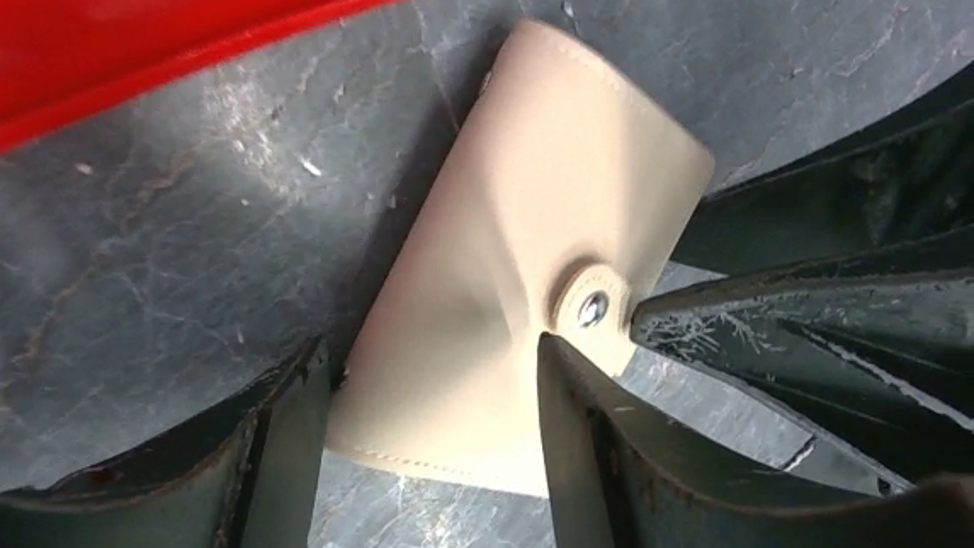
In camera coordinates, the beige cover near (x=568, y=189) has a depth of 15.5 centimeters.
A ruler laid along the beige cover near (x=568, y=189) would read about 10.4 centimeters.
